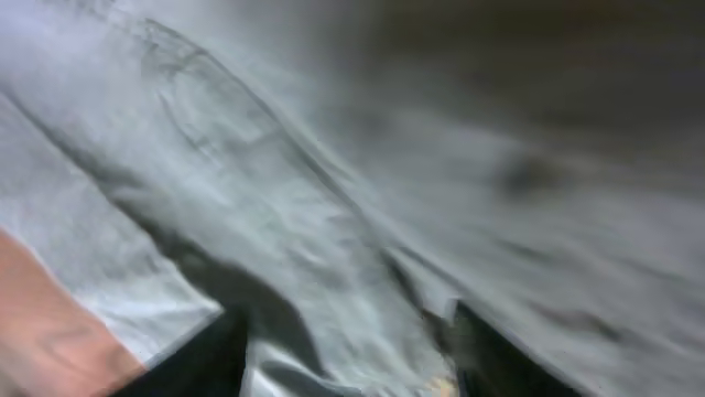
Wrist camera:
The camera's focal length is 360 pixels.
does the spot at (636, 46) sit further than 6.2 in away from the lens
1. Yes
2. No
2.
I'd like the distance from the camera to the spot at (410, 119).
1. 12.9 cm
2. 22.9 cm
1.
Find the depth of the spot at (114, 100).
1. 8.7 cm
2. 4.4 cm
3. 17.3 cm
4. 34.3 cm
3.
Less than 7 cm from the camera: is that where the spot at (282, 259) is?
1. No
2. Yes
1.
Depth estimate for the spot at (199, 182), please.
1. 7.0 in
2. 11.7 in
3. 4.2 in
1.
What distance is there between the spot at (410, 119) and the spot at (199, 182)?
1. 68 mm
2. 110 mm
2.
